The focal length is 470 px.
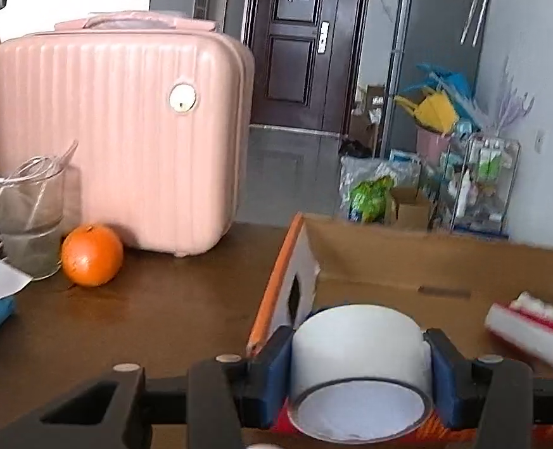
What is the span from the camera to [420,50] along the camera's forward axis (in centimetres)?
274.2

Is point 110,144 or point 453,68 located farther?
point 453,68

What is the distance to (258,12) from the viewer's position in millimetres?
4406

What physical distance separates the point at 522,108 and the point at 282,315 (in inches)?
78.59

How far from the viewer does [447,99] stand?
2.390m

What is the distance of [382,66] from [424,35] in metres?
1.740

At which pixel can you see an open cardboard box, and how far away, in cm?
(427, 268), 47.0 cm

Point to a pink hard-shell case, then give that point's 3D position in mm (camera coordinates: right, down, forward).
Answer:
(117, 142), at (-164, -81, 461)

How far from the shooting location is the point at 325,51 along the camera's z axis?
4.450m

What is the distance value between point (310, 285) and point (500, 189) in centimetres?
176.3

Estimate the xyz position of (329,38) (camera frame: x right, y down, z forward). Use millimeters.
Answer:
(470, -1829, 4394)

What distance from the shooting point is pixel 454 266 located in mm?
464

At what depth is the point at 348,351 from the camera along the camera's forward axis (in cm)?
12.1

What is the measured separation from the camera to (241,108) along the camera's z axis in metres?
0.491

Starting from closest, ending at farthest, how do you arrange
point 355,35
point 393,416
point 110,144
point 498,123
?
point 393,416 → point 110,144 → point 498,123 → point 355,35

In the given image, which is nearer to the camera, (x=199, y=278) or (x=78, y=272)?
(x=78, y=272)

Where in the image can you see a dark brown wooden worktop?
(111, 337)

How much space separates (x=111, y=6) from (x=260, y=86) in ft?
7.807

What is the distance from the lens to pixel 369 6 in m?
4.206

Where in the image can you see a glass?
[28,211]

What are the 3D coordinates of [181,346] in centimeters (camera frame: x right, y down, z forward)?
(-8.0, 9.9, 37.7)
